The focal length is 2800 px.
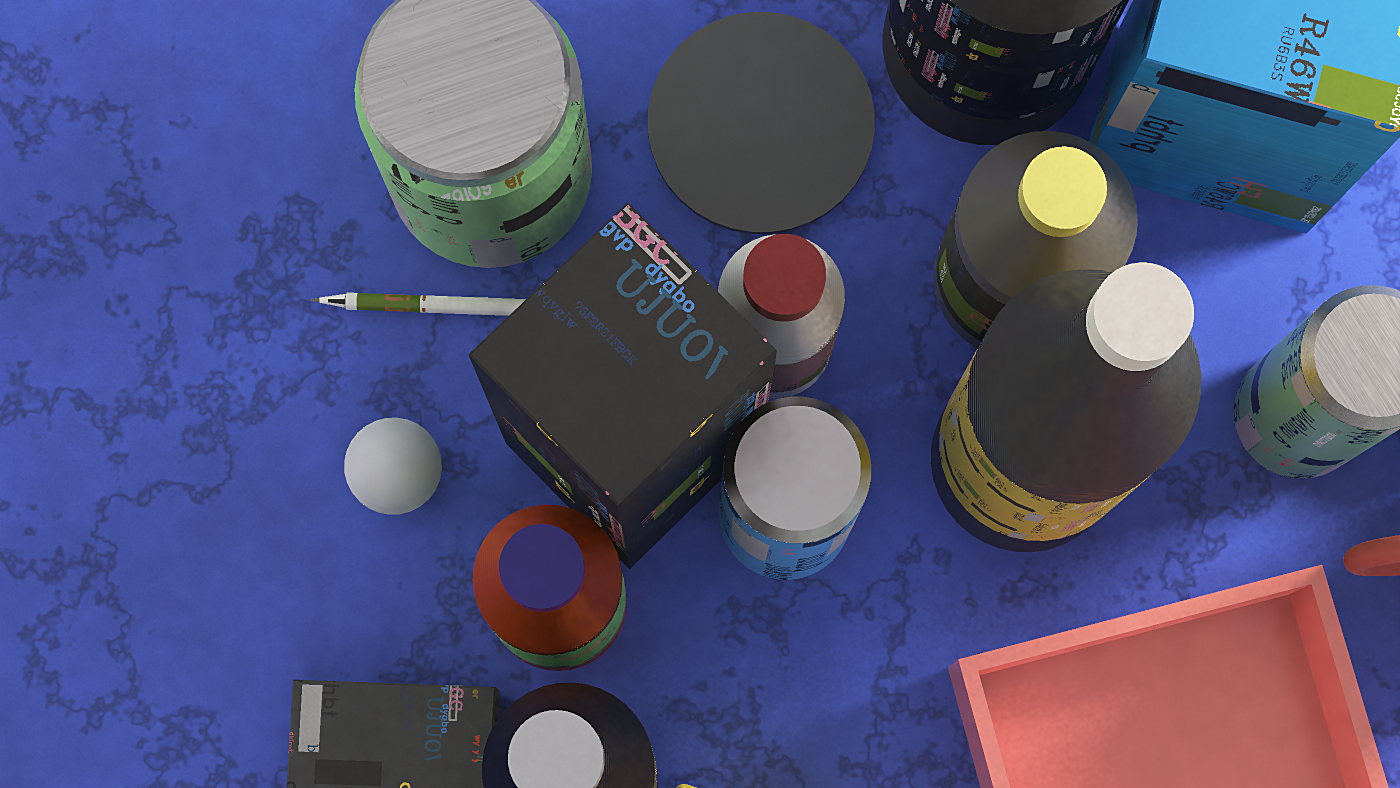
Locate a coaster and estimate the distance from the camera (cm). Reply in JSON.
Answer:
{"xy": [761, 122], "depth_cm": 115.1}

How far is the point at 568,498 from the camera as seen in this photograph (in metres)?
1.088

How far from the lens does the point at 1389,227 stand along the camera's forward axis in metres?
1.149

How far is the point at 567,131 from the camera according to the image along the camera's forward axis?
3.374 ft

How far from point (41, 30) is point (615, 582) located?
35.4 centimetres

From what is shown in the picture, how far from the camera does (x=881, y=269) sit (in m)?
1.145

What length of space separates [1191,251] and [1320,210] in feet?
0.195

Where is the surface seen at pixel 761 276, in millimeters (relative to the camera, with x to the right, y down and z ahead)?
(22, -43, 1013)

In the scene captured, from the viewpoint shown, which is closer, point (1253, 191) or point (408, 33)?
point (408, 33)

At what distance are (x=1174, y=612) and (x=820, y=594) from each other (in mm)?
142

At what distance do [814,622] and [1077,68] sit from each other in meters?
0.243

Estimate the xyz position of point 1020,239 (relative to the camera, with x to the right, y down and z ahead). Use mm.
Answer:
(116, -56, 1016)

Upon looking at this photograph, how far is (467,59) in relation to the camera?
101.4cm

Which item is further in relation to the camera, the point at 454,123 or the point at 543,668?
the point at 543,668

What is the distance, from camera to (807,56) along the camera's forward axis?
3.793 feet

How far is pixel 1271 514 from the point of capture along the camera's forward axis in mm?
1129

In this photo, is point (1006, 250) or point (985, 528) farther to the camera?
point (985, 528)

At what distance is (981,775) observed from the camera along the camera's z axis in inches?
43.15
